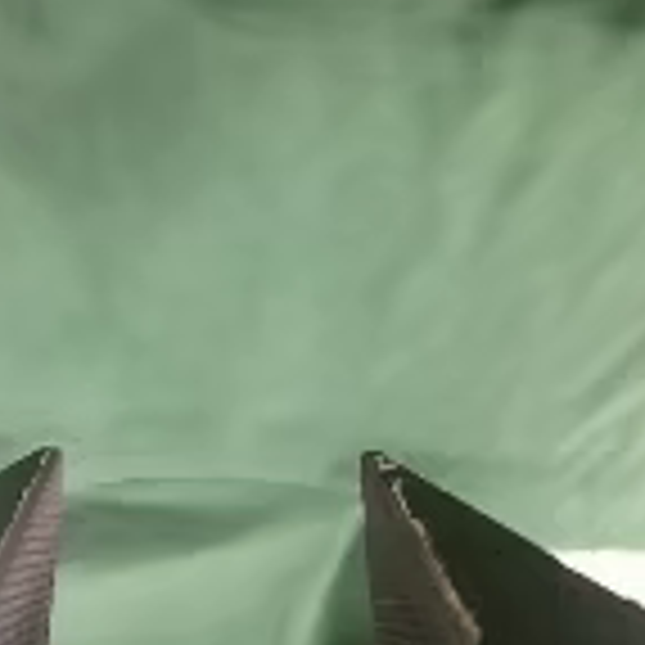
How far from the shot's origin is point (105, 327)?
0.788 ft

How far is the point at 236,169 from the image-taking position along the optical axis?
244 mm

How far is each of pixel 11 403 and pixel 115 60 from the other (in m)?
0.078

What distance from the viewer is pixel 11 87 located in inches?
7.86

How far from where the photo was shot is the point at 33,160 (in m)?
0.210

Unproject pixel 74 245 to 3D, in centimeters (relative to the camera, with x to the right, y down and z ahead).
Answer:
(-5.2, -1.6, 22.5)

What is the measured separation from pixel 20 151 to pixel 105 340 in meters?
0.052

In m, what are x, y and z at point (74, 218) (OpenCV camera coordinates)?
(-0.051, -0.022, 0.222)

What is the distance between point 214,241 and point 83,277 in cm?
3.4

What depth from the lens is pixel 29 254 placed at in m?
0.219

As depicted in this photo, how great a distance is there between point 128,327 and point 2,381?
0.031 m

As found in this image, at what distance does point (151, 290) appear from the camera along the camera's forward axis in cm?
24.4

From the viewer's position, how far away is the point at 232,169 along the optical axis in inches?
9.57

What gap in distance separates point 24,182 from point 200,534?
0.122 m

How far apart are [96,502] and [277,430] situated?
0.054 m

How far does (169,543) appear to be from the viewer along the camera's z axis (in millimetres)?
288

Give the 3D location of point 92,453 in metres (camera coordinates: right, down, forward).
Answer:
(-0.055, 0.031, 0.256)

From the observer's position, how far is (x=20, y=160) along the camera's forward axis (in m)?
0.208
